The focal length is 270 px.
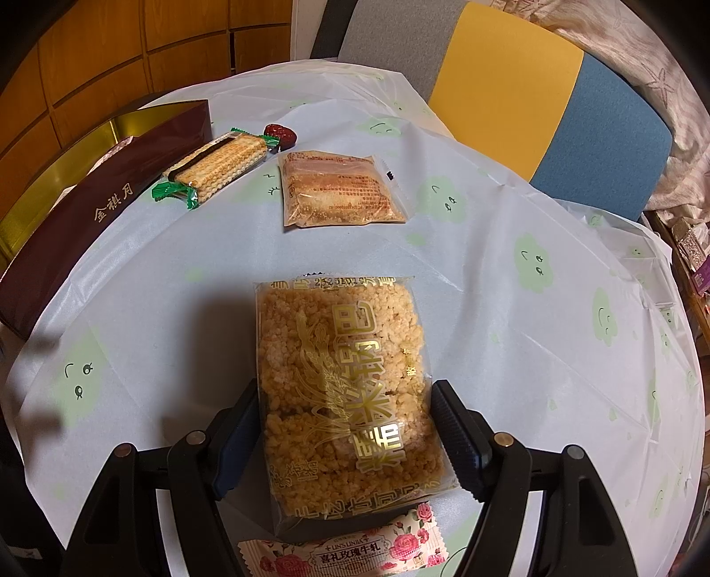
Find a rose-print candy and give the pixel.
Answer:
(345, 549)

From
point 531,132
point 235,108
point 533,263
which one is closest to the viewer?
point 533,263

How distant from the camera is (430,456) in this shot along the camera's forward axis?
0.301 ft

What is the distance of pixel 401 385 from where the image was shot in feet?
0.338

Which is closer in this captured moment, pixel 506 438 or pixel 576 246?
pixel 506 438

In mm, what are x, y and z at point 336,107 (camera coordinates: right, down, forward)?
(-15, -239, 257)

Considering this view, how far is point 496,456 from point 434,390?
0.041 metres

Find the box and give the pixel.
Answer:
[53,200]

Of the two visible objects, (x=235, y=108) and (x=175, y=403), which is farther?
(x=235, y=108)

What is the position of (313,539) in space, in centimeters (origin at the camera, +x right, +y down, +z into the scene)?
(-1.5, 9.7, 8.4)

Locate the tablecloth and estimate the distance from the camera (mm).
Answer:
(510, 336), 146 mm

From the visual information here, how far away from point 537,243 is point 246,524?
28.5 cm

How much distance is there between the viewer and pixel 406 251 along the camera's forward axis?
0.167 meters

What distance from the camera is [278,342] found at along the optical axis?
10.3 centimetres

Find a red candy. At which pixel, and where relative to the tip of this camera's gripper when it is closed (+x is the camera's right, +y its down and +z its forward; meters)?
(280,132), offset (-0.065, -0.203, 0.084)

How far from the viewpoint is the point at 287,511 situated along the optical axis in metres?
0.075

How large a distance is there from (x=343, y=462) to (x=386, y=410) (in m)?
0.025

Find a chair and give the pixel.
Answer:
[510, 84]

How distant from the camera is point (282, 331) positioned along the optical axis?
10.6 centimetres

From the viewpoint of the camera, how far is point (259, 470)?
97 mm

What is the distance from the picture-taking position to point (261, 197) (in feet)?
0.578

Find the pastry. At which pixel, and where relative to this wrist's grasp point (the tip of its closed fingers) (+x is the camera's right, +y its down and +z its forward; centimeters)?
(339,188), offset (-0.7, -11.2, 3.0)

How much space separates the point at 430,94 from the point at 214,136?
0.717 m
